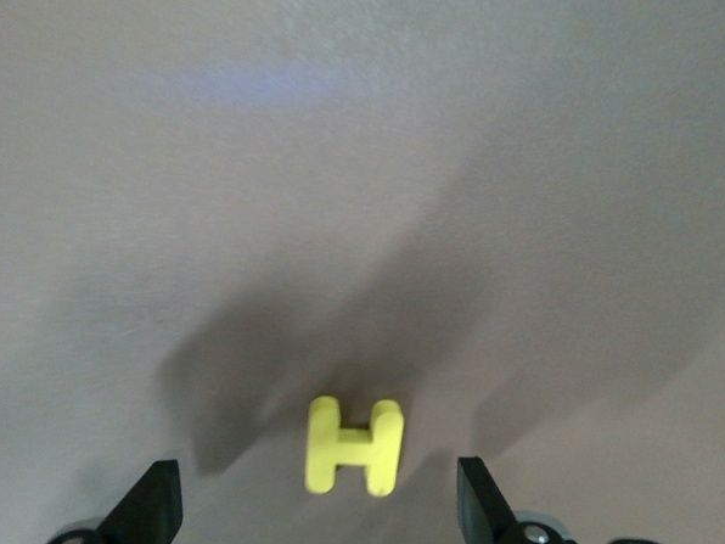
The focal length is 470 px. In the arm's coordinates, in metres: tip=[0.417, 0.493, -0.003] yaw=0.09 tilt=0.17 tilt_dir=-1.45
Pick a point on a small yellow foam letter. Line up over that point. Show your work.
Small yellow foam letter: at (374, 449)
Going straight down, the gripper lands at: (319, 465)
Offset right in the image ≈ 0.018 m
Offset up in the image ≈ 0.012 m
Image right, in the arm's axes = (cos(yaw), sin(yaw)) = (cos(0.09), sin(0.09)) = (0.996, 0.090)
Image up, in the arm's axes = (-sin(yaw), cos(yaw)) = (-0.090, 0.996)
Move = offset right · image right + offset up · image up = 0.018 · (0.996, 0.090) + 0.012 · (-0.090, 0.996) = (0.017, 0.014) m
Goal = tip + move = (0.417, 0.493) + (0.017, 0.014) = (0.434, 0.507) m
Length of the move = √(0.017² + 0.014²) = 0.022 m
Already lined up (within 0.02 m)? 0.022 ≥ 0.02, so no
